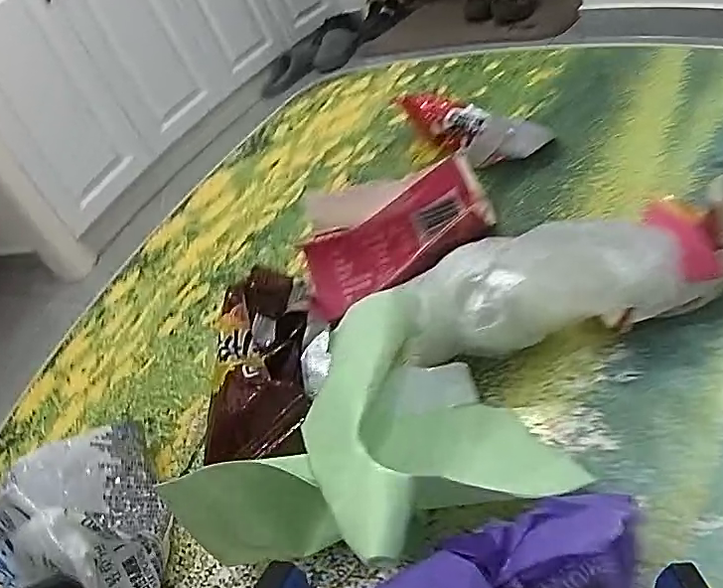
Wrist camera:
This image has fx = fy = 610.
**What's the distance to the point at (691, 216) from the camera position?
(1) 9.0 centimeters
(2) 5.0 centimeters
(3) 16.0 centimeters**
3

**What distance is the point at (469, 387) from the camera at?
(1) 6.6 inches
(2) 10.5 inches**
1

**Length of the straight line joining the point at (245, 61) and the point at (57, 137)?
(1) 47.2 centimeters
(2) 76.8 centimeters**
2

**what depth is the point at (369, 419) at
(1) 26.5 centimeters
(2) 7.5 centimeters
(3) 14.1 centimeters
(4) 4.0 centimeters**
3

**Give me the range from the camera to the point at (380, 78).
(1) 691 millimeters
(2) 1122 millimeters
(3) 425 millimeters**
3

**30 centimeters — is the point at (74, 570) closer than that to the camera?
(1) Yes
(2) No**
1

